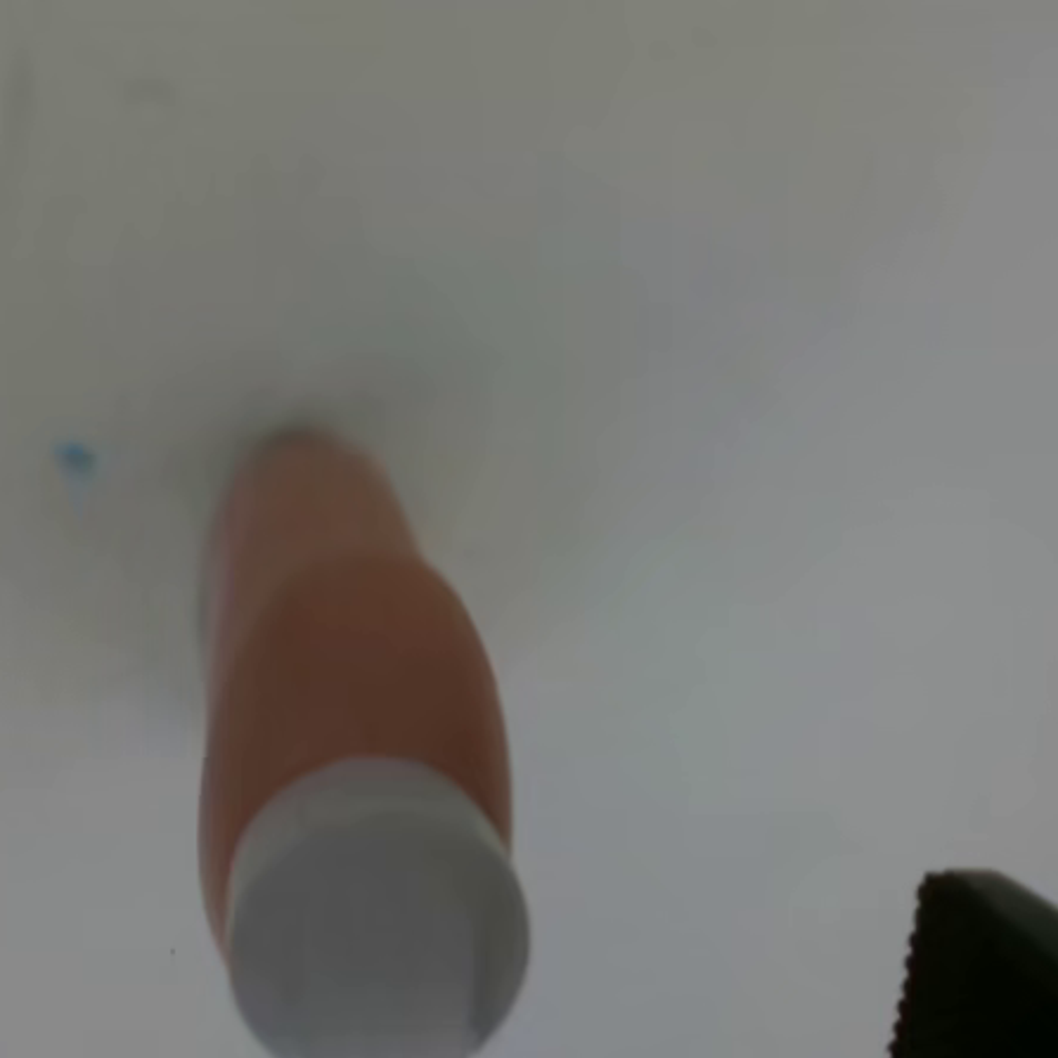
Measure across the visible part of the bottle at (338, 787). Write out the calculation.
Physical size: about 3.0 cm
Endpoints: (202, 804), (507, 767)
Size in the image = sqrt((507 - 202)^2 + (804 - 767)^2) = 307 px
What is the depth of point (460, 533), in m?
0.23
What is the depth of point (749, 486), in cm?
23.0
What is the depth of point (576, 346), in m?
0.22
